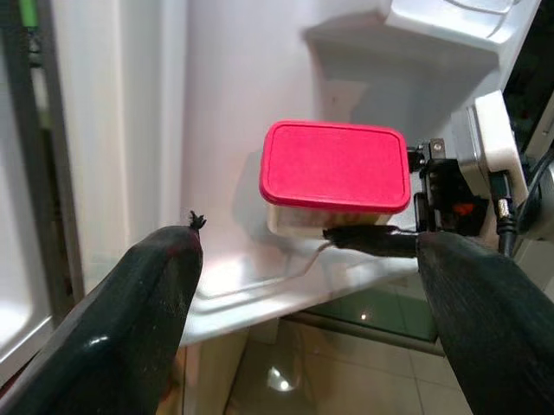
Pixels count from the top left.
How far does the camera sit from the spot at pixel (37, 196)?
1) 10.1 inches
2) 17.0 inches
1) 10.1 inches
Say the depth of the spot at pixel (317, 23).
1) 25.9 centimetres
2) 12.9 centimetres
1) 25.9 centimetres
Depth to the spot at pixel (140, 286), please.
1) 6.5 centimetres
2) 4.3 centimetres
1) 6.5 centimetres
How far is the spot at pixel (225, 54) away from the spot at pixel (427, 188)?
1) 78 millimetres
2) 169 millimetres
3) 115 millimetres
2) 169 millimetres
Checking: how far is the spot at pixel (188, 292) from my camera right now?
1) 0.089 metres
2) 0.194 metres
1) 0.089 metres
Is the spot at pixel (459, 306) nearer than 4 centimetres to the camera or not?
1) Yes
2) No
2) No
